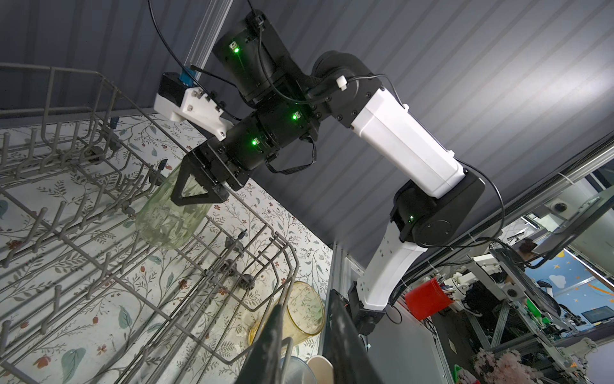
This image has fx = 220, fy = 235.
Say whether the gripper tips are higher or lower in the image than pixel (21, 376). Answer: higher
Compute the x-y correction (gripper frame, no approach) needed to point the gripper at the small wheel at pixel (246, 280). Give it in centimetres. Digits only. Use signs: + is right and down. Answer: (-12.3, 26.2)
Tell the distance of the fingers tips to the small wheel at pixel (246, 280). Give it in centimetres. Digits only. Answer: 38.4
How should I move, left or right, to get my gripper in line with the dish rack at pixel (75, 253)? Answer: left
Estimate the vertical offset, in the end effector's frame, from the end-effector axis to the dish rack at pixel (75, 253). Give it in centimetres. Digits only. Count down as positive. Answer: 13.5
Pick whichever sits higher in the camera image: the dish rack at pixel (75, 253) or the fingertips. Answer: the dish rack at pixel (75, 253)
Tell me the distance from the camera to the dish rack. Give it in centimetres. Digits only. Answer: 32.1
